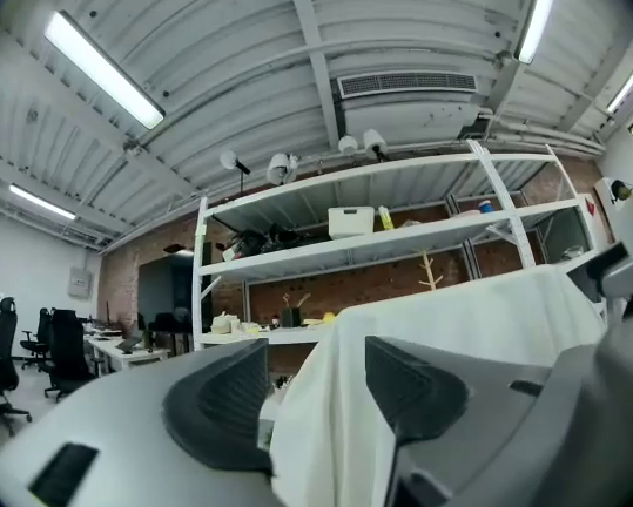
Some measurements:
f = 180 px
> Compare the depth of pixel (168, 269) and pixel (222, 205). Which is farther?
pixel (168, 269)
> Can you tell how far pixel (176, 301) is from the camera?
about 4.2 feet
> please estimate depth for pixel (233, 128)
about 4.9 feet
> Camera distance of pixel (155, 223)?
about 7.0 feet
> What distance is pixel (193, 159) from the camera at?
about 5.6 feet
